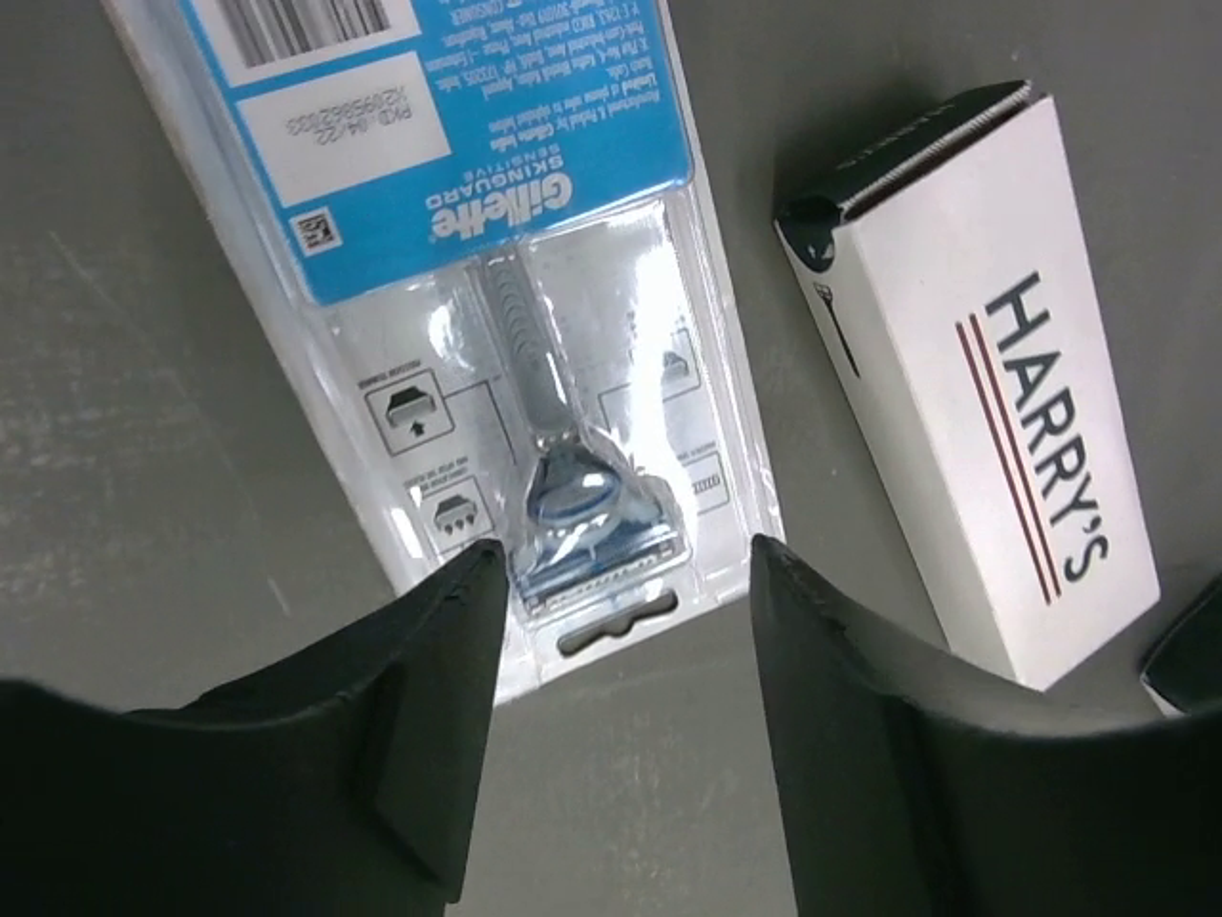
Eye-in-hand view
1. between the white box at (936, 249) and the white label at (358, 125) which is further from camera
The white box
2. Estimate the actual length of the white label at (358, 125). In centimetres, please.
3.2 cm
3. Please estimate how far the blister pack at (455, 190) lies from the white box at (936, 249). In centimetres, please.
10.5 cm
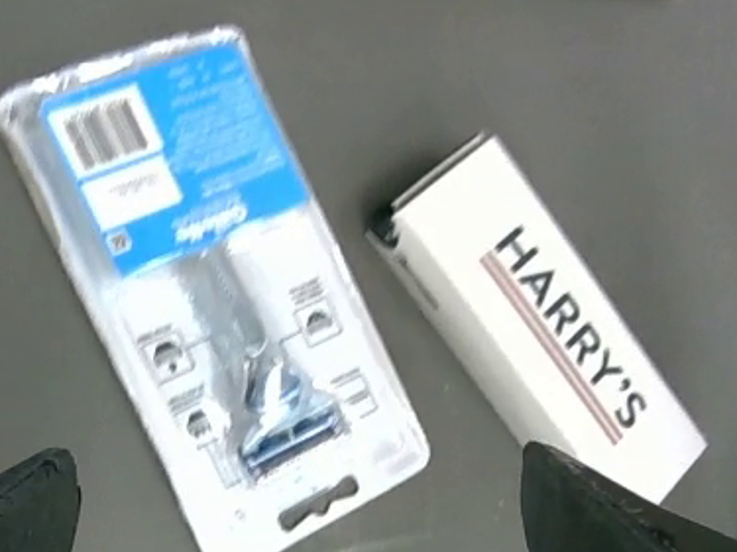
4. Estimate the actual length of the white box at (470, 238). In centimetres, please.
16.7 cm
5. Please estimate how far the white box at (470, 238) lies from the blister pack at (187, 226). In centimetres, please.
11.1 cm
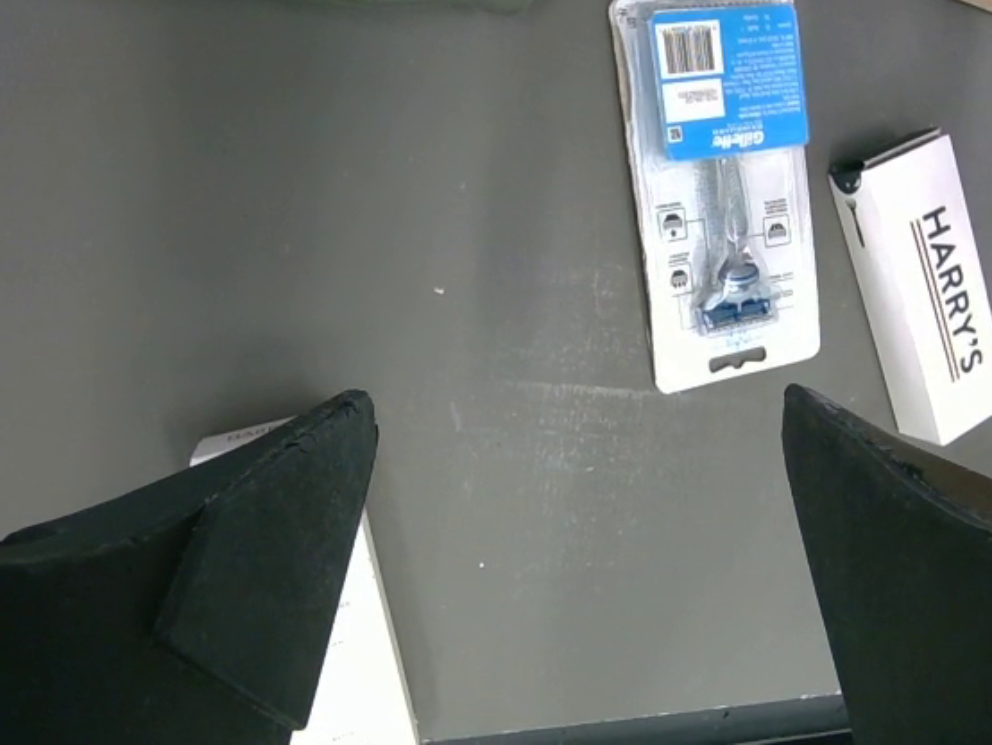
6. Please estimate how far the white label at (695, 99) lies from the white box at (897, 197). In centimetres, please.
12.3 cm
